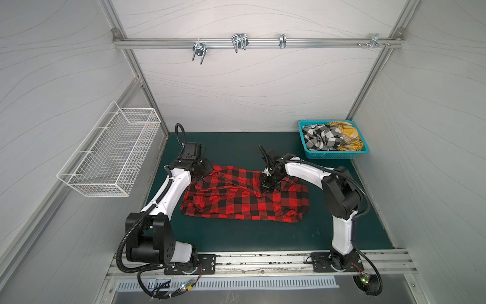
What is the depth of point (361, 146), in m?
1.023
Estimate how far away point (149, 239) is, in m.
0.445
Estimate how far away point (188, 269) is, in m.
0.686
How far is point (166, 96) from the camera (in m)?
1.066
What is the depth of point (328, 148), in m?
1.075
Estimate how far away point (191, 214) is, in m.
0.880
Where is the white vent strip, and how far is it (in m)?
(161, 286), 0.719 m
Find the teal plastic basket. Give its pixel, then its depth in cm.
(331, 139), 106.1 cm
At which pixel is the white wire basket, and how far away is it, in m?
(109, 162), 0.697 m
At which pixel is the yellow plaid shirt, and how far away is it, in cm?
(351, 140), 105.3 cm
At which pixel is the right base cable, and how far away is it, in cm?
(367, 293), 68.6 cm
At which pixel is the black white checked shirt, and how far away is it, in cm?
(318, 137), 111.6 cm
